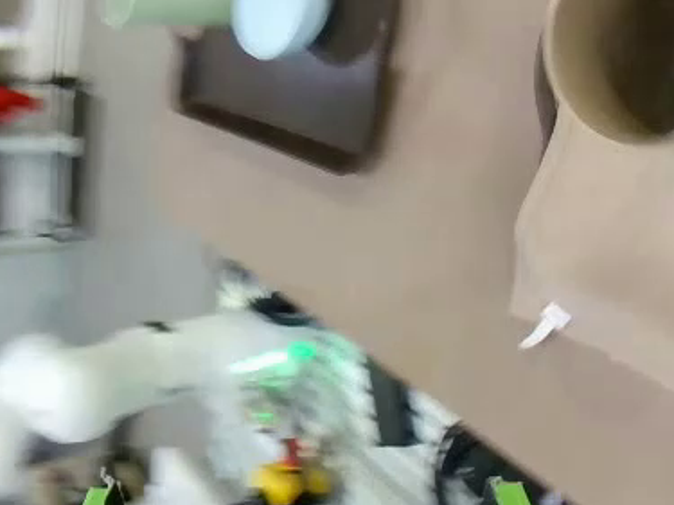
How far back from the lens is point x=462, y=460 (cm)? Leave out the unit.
69.8

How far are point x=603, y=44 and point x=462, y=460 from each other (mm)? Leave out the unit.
532

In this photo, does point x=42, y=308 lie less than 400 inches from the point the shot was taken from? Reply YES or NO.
YES

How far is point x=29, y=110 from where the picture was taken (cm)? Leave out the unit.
362.9

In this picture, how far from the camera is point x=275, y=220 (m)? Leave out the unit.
0.725

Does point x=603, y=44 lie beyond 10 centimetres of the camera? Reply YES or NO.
YES

